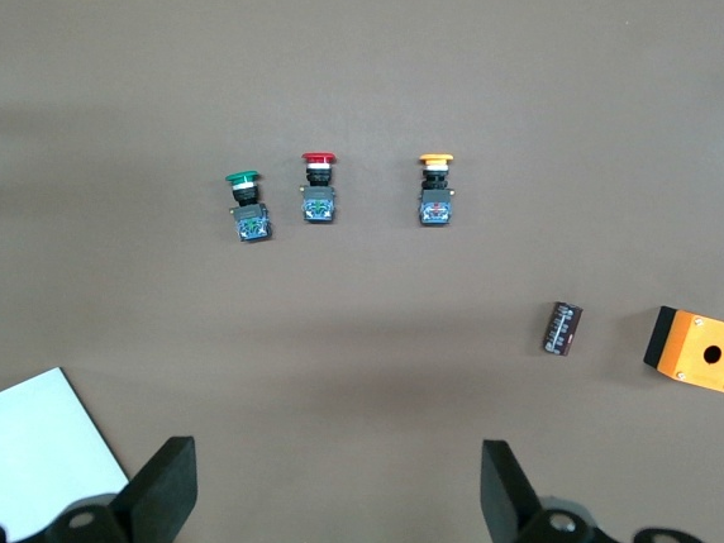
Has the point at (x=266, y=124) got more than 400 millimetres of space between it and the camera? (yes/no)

yes

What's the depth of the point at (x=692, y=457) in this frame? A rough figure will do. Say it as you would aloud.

six hundred eighteen millimetres

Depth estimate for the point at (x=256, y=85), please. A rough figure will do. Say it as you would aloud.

five hundred eighty-one millimetres

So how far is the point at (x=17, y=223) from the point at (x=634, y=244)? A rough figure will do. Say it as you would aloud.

seven hundred sixty-one millimetres

